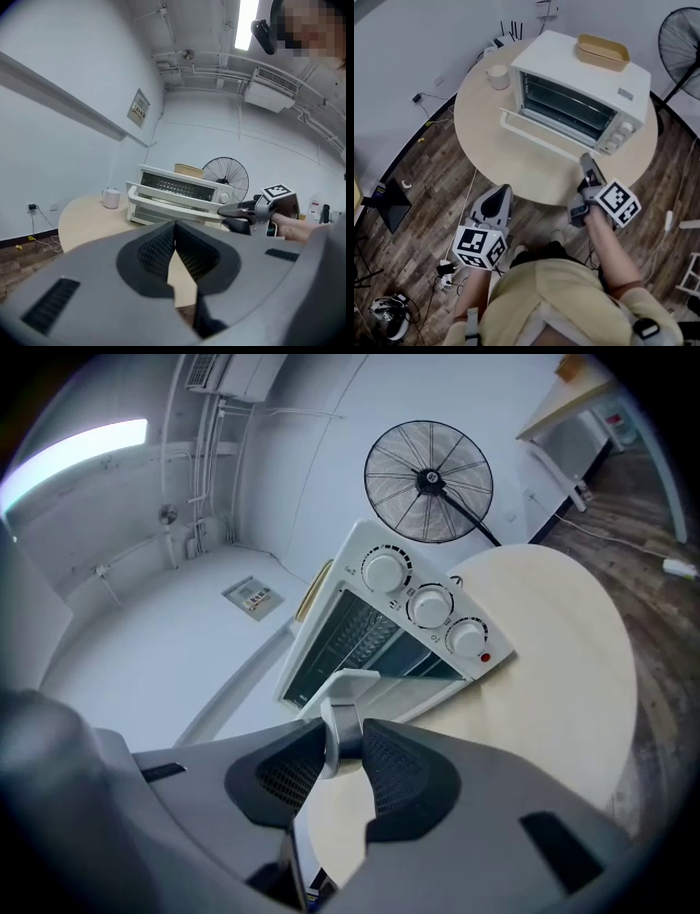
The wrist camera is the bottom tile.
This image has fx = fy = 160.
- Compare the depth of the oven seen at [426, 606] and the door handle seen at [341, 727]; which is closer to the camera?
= door handle
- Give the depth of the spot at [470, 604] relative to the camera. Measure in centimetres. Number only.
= 15
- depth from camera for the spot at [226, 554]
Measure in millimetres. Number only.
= 1722
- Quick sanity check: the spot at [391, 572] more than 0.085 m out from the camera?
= yes
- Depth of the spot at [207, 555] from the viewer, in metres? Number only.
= 1.59
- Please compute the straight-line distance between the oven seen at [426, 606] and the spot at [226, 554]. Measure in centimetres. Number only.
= 251
